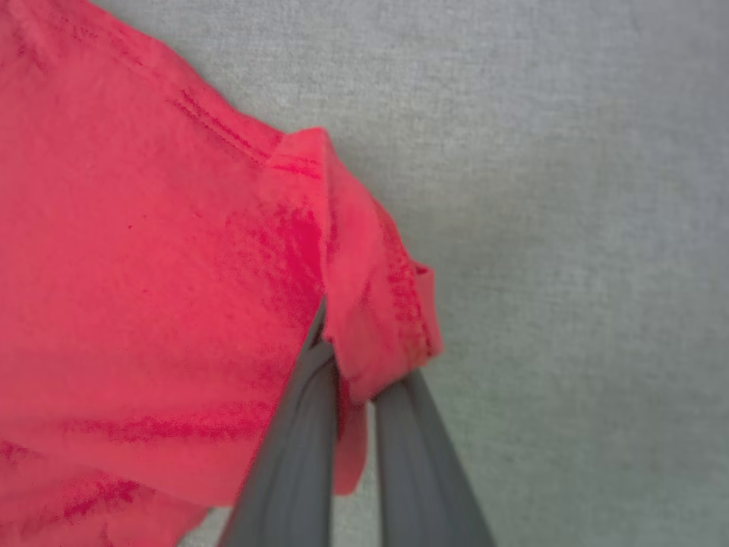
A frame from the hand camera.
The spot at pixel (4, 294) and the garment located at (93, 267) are 1.7 inches apart.
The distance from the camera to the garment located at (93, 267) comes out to 6.0 inches.
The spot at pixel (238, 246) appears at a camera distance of 5.9 inches.
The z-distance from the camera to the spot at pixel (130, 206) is 6.1 inches.
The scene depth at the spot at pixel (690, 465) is 5.7 inches.
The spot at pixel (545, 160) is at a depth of 6.0 inches.
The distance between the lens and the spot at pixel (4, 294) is 5.9 inches.
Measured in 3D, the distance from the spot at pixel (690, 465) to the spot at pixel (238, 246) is 7.8 inches.
